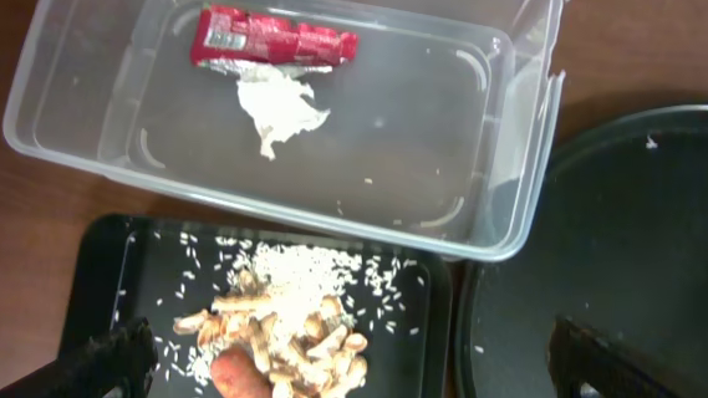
Measured point to point, the white tissue at 278,105 and the shallow black tray at 118,269 are 19 centimeters apart.
The estimated depth of the white tissue at 278,105 from the camera is 30 centimeters.
From the lens, pixel 443,347 is about 30 centimeters away.
From where the picture was taken, the shallow black tray at 118,269 is about 33 centimeters away.
The depth at the red wrapper at 276,42 is 34 centimeters.
The distance from the camera to pixel 645,185 comes out to 31 centimeters.
From where the picture was taken, pixel 317,311 is about 31 centimeters away.
The estimated depth of pixel 663,213 from the camera is 30 centimeters.
